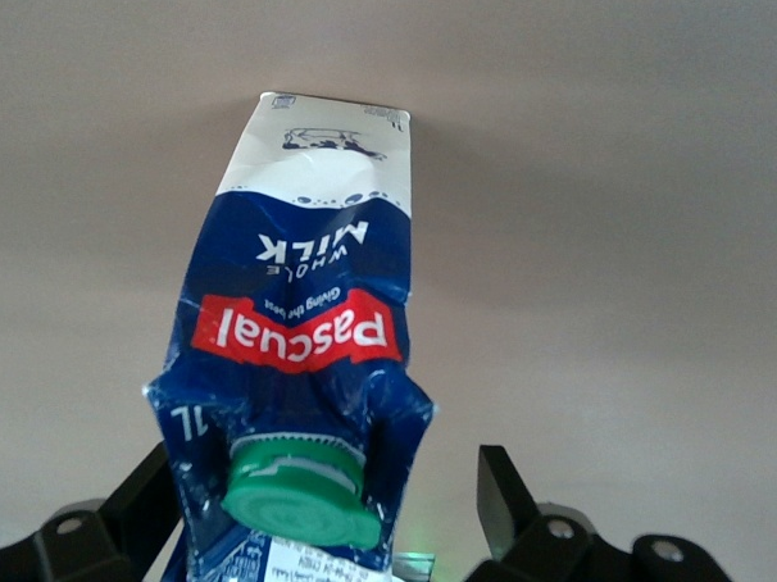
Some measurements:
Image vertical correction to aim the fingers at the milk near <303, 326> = up
